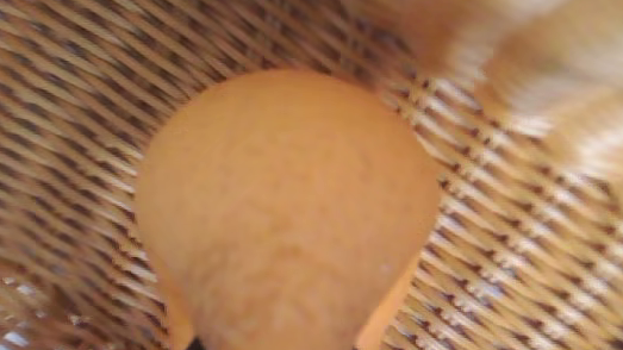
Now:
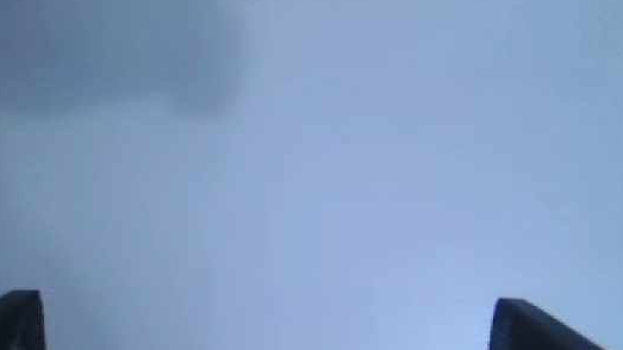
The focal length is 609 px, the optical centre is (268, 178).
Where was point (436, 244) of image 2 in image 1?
out of view
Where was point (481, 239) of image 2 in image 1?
out of view
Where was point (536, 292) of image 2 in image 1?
out of view
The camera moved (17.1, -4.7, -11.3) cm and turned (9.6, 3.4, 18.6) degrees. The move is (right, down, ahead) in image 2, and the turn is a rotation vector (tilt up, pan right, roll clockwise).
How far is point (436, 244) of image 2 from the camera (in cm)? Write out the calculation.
Same point in image 1: out of view, so can't triangulate
Depth ≈ 29.6 cm
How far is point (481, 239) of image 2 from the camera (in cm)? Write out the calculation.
Same point in image 1: out of view, so can't triangulate
Depth ≈ 29.6 cm
